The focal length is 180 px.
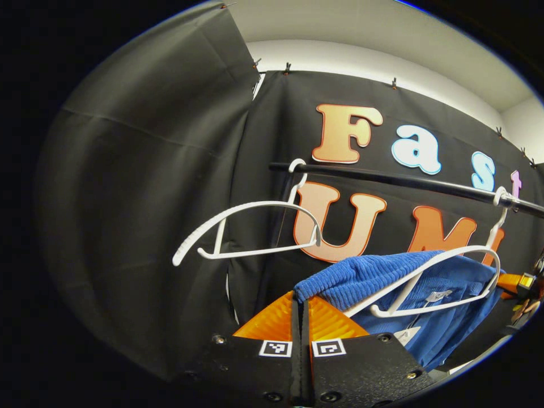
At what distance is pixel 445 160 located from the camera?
0.455 m

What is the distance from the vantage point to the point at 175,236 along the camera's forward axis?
504 millimetres

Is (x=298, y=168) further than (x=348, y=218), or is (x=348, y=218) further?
(x=348, y=218)

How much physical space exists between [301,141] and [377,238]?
51.8 cm

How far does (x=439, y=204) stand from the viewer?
46.6 centimetres

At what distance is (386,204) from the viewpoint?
552mm

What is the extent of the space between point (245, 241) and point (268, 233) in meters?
0.105

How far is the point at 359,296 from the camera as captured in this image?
0.112 m

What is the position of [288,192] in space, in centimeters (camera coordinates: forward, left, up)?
(33.4, -3.1, 2.5)

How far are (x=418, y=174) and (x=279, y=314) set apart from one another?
0.712m

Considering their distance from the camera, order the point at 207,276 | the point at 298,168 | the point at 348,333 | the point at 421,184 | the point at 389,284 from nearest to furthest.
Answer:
the point at 348,333, the point at 389,284, the point at 421,184, the point at 298,168, the point at 207,276

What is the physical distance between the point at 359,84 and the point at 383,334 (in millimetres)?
988

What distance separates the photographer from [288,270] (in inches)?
27.68

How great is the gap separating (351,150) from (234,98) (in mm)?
563

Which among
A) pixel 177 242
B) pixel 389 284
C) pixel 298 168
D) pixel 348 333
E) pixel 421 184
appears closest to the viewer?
pixel 348 333

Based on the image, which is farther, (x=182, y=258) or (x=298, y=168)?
(x=298, y=168)

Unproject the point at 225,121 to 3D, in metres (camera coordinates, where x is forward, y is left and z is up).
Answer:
(0.646, 0.199, 0.373)

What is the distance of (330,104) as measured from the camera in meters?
0.653

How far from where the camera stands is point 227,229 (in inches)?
27.48

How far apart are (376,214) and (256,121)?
2.238 ft

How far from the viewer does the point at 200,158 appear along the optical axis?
0.569 m

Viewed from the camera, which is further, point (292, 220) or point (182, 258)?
point (292, 220)

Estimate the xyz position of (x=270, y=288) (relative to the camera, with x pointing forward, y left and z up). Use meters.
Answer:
(0.730, 0.019, -0.428)
